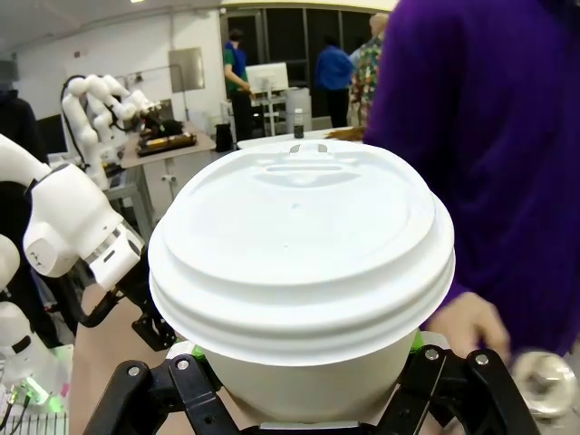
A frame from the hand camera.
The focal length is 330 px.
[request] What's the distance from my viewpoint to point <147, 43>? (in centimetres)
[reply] approx. 490 centimetres
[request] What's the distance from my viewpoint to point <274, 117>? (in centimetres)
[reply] approx. 499 centimetres
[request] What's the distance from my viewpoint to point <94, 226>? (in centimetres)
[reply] approx. 40 centimetres
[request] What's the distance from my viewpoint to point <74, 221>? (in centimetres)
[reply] approx. 38 centimetres
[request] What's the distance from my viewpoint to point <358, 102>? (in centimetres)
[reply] approx. 240 centimetres
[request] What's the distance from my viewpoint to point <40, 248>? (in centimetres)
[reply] approx. 38 centimetres
